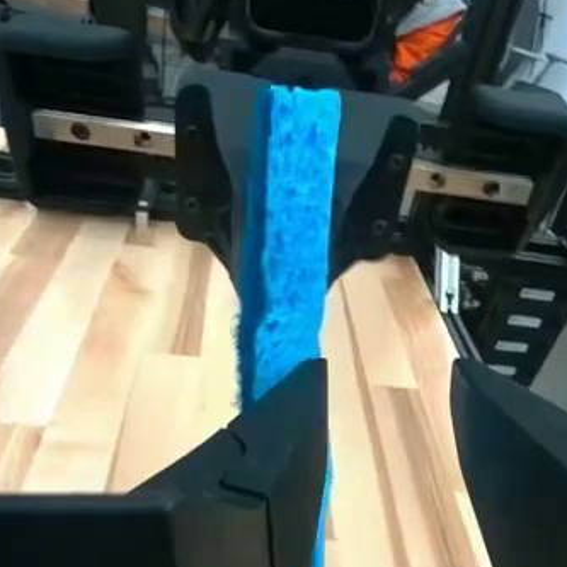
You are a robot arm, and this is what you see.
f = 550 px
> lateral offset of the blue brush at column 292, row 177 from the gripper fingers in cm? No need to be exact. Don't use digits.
left: two centimetres
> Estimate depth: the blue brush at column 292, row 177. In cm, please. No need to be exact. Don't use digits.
eleven centimetres
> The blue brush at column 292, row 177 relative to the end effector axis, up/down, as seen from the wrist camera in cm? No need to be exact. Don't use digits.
up: four centimetres
